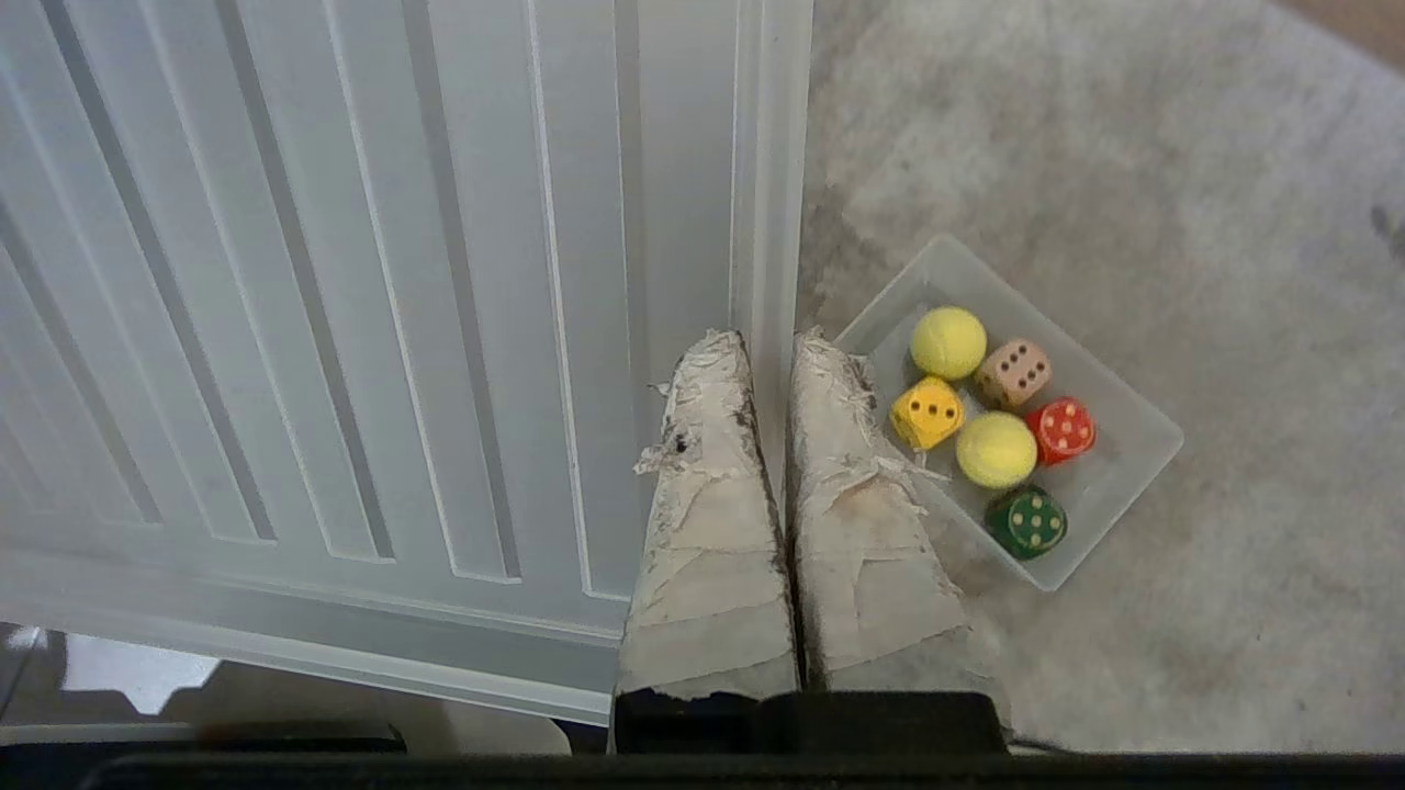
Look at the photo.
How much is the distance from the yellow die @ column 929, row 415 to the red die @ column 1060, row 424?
I get 107 mm.

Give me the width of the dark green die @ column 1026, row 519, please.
roughly 54 mm

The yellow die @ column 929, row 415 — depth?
The depth is 595 mm.

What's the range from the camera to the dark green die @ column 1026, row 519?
It's 572 mm away.

